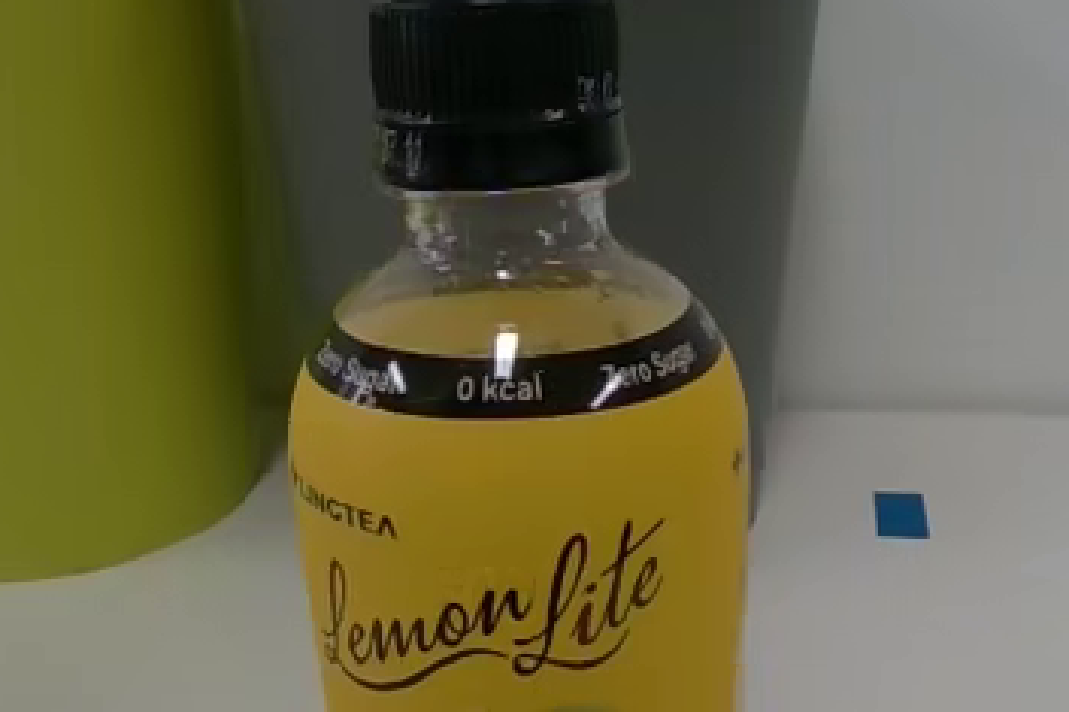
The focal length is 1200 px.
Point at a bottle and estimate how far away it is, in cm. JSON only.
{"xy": [531, 686], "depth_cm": 14.4}
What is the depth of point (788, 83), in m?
0.366
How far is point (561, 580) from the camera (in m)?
0.138
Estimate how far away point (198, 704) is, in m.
0.361
